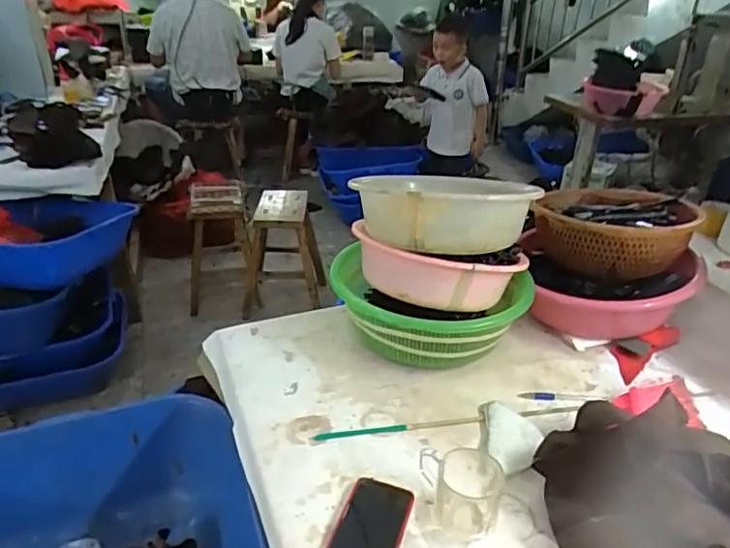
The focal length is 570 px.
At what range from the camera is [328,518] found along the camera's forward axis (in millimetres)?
680

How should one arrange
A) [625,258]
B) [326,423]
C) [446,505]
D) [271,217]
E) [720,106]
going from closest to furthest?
1. [446,505]
2. [326,423]
3. [625,258]
4. [271,217]
5. [720,106]

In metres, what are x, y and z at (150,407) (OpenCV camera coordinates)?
(-0.362, 0.224, 0.957)

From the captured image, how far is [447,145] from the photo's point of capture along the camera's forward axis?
264.8 cm

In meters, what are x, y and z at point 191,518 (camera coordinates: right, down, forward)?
(-0.288, 0.405, 0.940)

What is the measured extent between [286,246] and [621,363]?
1.790 metres

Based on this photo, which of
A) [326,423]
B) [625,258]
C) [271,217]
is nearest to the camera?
[326,423]

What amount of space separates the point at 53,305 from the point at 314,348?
1.001m

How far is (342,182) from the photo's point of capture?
294.1cm

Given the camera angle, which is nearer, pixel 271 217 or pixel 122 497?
pixel 122 497

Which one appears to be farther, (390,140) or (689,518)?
(390,140)

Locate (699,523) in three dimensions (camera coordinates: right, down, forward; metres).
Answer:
(0.351, 0.261, 0.595)

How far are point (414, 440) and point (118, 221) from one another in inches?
54.75

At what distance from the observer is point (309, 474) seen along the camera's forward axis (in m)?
0.730

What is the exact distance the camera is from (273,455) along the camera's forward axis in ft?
2.510

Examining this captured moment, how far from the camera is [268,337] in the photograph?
100.1 cm

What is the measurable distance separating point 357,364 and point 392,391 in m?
0.086

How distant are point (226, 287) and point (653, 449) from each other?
2003mm

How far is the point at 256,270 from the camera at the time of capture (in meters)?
2.281

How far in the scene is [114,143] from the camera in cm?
244.7

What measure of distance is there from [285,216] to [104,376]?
2.722ft

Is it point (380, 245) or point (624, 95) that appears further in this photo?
point (624, 95)

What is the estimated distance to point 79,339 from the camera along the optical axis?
1.745m
